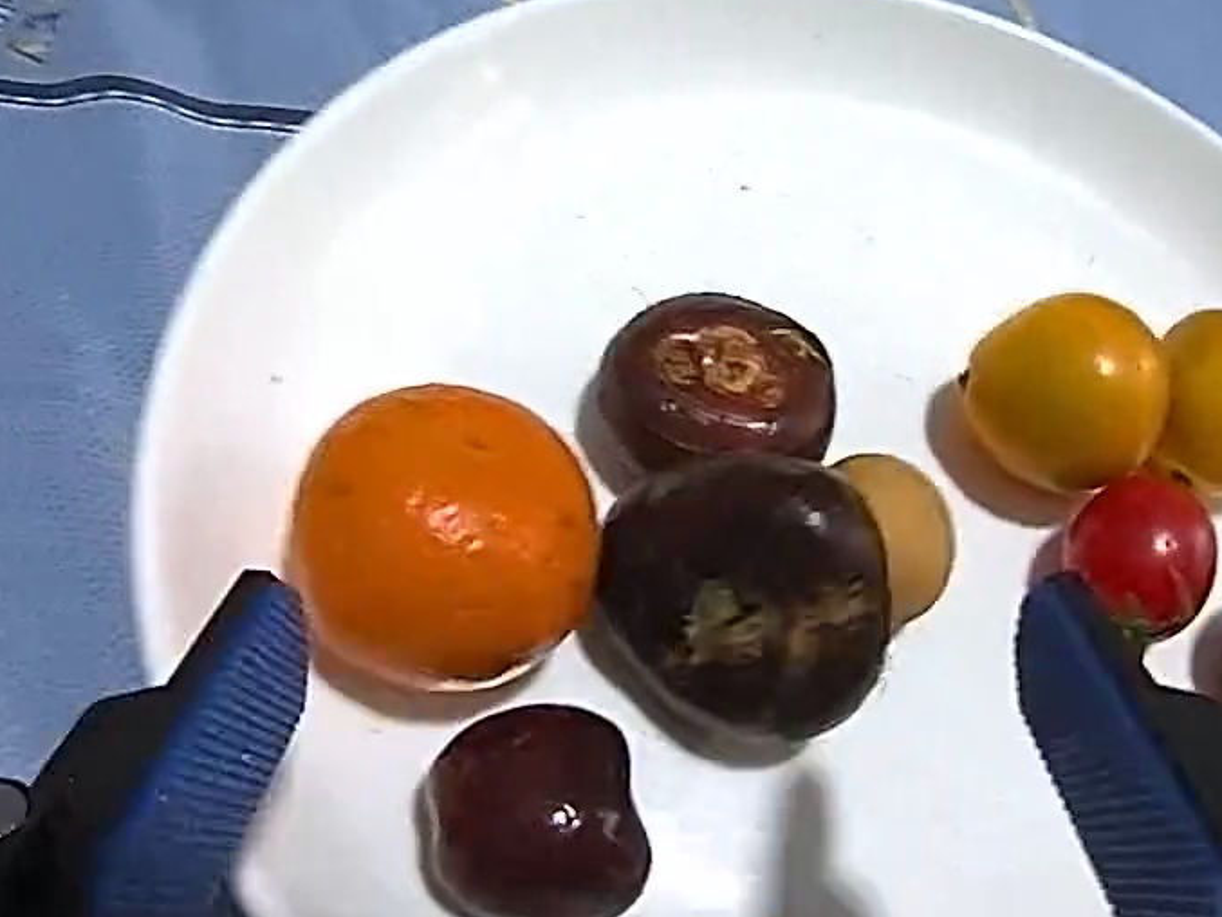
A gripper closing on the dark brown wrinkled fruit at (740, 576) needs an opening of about 4.3 centimeters.
